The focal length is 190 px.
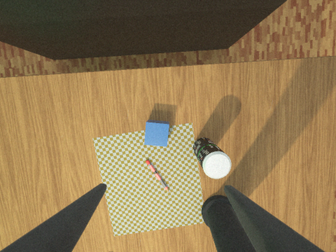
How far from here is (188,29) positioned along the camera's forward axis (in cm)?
85.7

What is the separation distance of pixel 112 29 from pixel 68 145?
22.58 inches

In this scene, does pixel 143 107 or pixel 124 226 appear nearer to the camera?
pixel 143 107

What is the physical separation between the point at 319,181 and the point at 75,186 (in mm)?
641

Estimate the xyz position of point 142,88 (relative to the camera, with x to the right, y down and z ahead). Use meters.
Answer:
(-0.063, -0.091, 0.450)

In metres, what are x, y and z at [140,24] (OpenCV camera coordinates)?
(-0.116, -0.422, 0.767)

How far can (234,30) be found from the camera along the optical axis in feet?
3.01

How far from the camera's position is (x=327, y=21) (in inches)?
49.50

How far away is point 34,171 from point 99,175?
168 mm

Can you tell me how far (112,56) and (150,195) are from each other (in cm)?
107.8

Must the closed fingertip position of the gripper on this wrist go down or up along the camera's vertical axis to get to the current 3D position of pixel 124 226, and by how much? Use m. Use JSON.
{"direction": "down", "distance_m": 0.231}

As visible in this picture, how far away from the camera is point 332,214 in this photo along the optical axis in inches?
19.86

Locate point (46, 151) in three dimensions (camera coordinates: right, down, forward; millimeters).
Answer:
(-310, 65, 470)

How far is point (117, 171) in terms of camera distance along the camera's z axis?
0.48 metres

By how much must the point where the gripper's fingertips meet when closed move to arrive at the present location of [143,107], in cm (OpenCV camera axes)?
(-6.0, -9.0, 32.5)

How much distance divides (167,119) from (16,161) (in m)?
0.40

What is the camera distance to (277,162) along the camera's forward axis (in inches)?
18.96

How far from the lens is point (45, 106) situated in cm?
45.3

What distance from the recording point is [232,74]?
44.8cm

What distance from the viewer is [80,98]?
452 millimetres

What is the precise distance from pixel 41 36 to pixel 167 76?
73.5 cm
